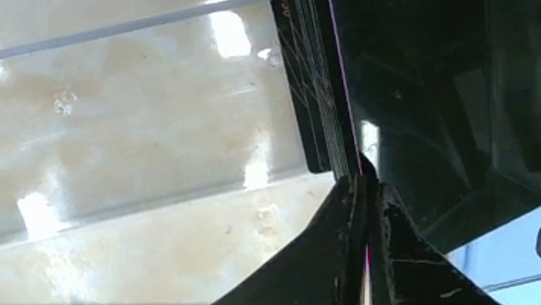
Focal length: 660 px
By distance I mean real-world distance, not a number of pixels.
From the spot at (145, 229) to the spot at (502, 102) it is 13 cm.
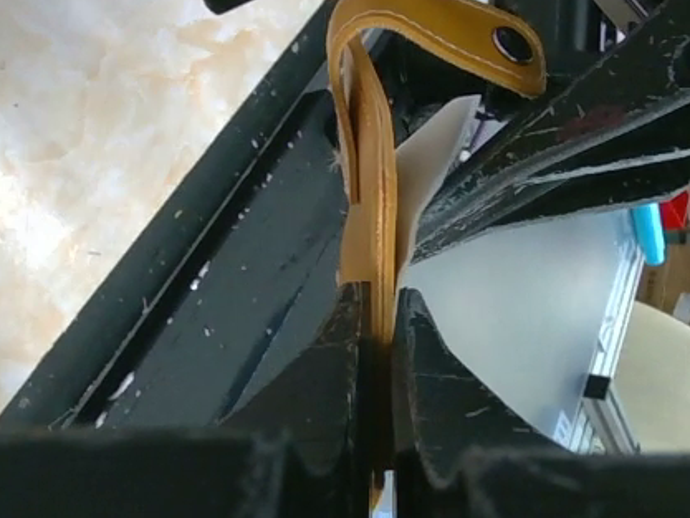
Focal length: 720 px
From the spot at (20, 393) to the spot at (244, 158) it is 16 cm.
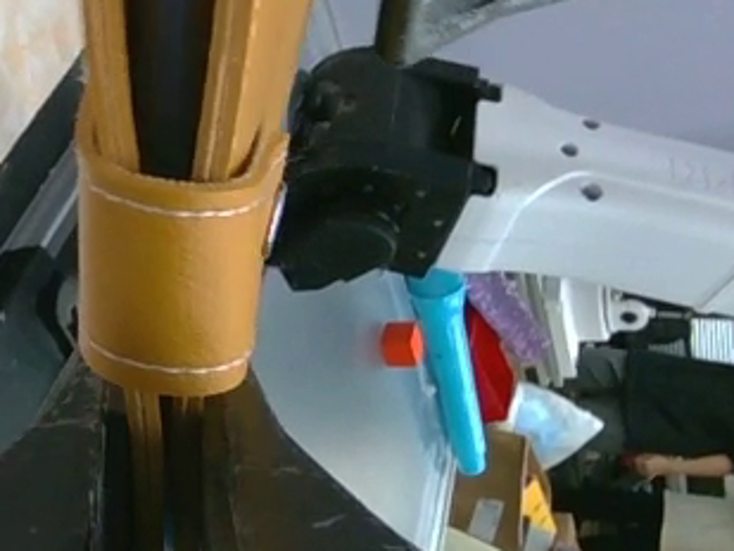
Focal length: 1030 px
From the spot at (340, 442) to the spot at (290, 407) it is 9 cm.
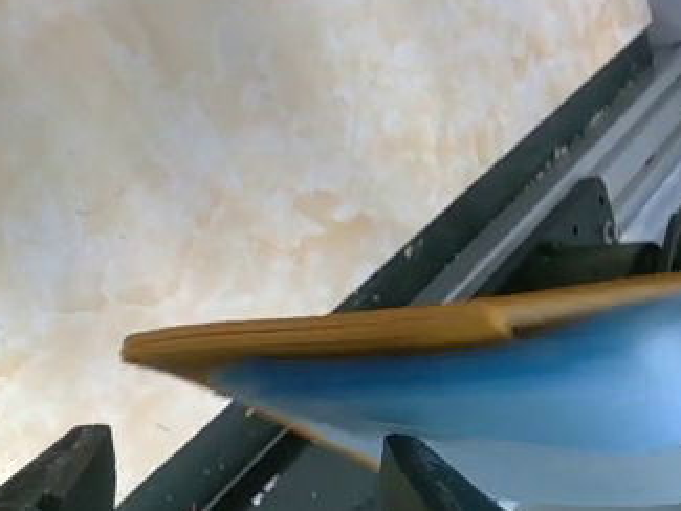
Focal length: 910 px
From the spot at (401, 415) to the spot at (160, 273) it is 20 cm.
